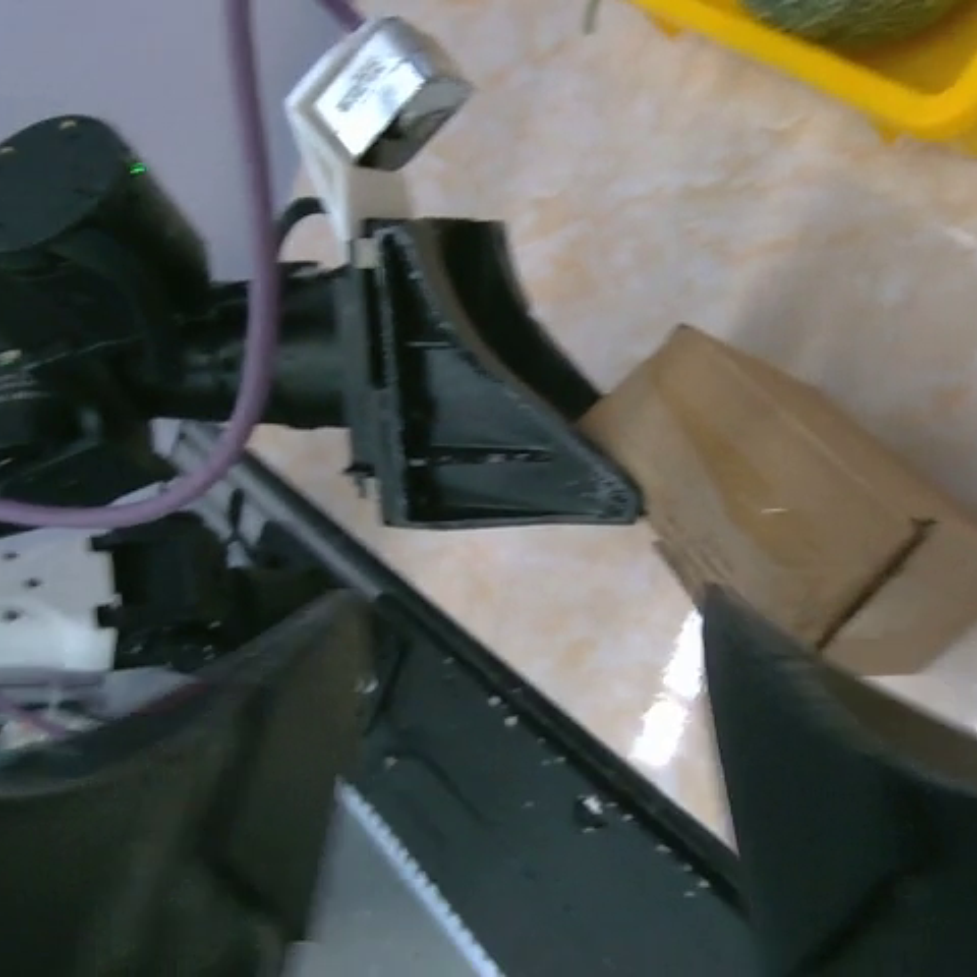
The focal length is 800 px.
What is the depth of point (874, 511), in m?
0.217
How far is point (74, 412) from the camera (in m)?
0.289
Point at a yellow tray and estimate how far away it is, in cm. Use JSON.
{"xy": [963, 82], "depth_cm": 26.2}
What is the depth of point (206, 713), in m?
0.086
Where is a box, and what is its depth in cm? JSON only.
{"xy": [778, 503], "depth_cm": 23.3}
